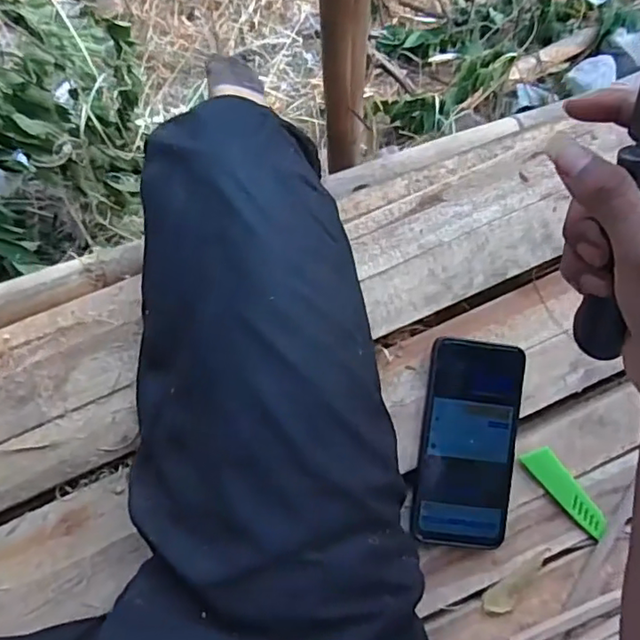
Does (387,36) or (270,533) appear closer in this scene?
(270,533)

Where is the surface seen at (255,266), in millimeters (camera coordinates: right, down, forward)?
(-43, -36, 381)

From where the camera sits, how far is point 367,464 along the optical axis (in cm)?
38.0

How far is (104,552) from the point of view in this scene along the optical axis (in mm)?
482

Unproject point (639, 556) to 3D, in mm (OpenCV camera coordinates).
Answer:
(164, 121, 295)

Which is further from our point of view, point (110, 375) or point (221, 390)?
point (110, 375)

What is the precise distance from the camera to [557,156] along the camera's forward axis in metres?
0.24

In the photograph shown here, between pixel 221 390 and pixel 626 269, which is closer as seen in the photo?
pixel 626 269

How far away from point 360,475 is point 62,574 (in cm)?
28.0

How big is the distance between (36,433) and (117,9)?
1.20 meters

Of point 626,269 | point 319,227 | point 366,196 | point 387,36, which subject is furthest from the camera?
point 387,36

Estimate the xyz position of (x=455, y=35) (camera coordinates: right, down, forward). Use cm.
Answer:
(31.2, -65.4, 127.7)

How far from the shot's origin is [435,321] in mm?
510

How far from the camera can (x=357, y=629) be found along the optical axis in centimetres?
35.2

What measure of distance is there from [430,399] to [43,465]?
322 millimetres

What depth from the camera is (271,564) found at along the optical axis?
34.6 cm

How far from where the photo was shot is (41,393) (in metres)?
0.47

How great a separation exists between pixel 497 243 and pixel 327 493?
25.9 cm

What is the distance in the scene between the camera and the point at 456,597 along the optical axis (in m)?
0.50

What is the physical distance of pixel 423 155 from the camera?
0.64m

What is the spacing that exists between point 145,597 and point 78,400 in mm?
168

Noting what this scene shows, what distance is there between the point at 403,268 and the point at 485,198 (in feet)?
0.31

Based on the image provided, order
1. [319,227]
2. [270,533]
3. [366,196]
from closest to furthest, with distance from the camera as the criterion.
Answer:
[270,533] < [319,227] < [366,196]
